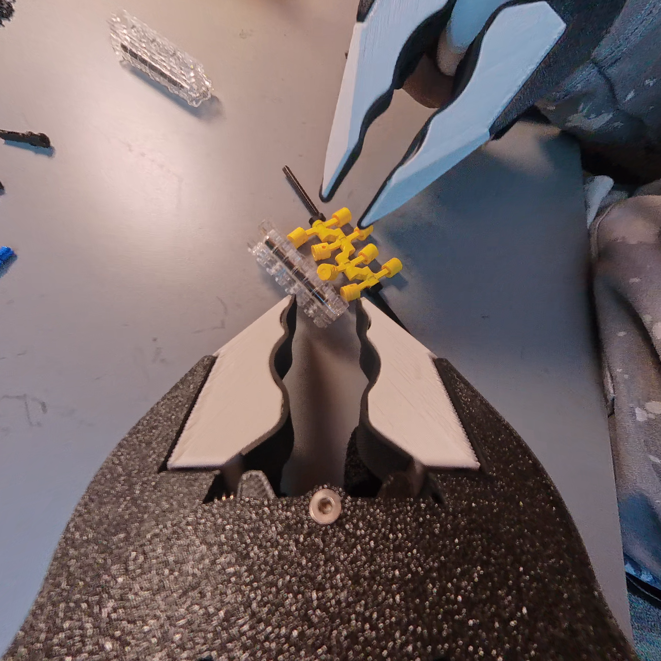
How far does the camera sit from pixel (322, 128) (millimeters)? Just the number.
213
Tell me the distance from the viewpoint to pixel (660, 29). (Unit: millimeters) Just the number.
144
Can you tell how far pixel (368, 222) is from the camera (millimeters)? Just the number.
139
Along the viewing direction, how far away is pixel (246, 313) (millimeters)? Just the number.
161
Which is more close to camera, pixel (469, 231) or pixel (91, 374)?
pixel (91, 374)
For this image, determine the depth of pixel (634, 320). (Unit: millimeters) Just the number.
176
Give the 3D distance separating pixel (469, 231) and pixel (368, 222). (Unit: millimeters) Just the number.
113
